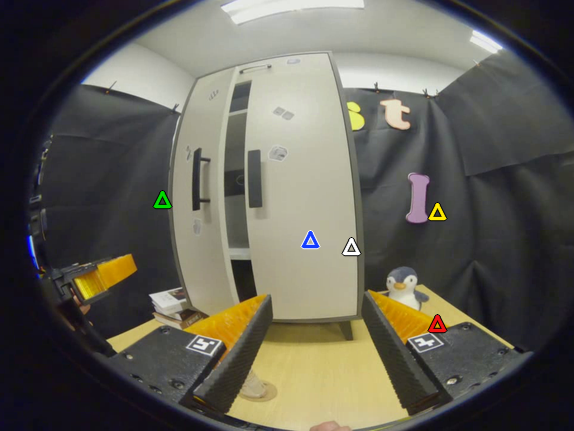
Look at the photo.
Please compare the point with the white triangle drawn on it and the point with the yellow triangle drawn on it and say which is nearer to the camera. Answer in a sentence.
In the depth comparison of the point with the white triangle drawn on it and the point with the yellow triangle drawn on it, the closer one is the point with the white triangle drawn on it.
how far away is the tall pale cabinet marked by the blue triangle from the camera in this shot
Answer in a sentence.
The distance between the camera and the tall pale cabinet marked by the blue triangle comes out to 0.419 m.
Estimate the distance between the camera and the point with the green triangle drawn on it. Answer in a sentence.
The point with the green triangle drawn on it has a depth from the camera of 0.916 m.
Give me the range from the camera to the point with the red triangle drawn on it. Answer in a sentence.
The camera sees the point with the red triangle drawn on it at a depth of 0.067 m.
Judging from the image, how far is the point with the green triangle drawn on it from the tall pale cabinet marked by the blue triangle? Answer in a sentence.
Between the point with the green triangle drawn on it and the tall pale cabinet marked by the blue triangle, the distance is 0.928 m.
